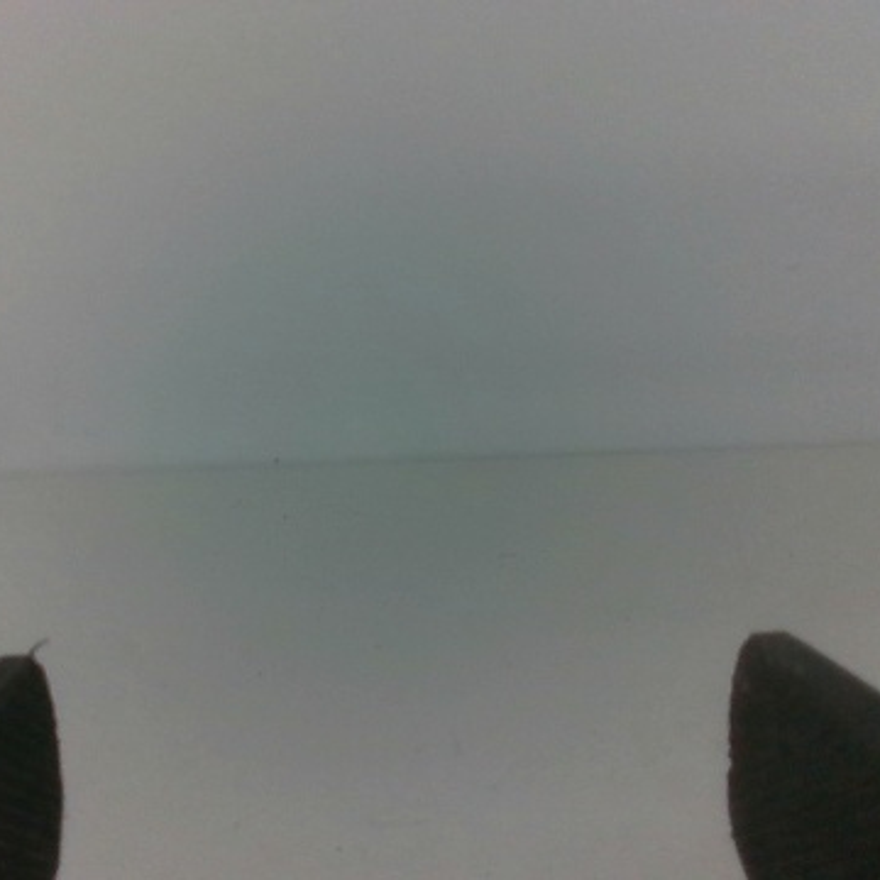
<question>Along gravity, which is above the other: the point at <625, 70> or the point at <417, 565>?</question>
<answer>The point at <625, 70></answer>
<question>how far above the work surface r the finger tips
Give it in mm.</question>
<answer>Approx. 202 millimetres</answer>
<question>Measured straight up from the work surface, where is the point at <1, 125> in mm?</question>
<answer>Approx. 204 millimetres</answer>
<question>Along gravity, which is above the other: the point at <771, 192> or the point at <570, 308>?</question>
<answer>The point at <771, 192></answer>
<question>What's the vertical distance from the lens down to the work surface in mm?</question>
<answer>Approx. 275 millimetres</answer>
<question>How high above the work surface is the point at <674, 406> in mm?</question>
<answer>Approx. 27 millimetres</answer>
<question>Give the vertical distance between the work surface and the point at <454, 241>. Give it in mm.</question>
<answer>Approx. 133 millimetres</answer>
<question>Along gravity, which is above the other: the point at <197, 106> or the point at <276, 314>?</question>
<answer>The point at <197, 106></answer>
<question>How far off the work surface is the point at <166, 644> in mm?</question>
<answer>Approx. 0 millimetres</answer>
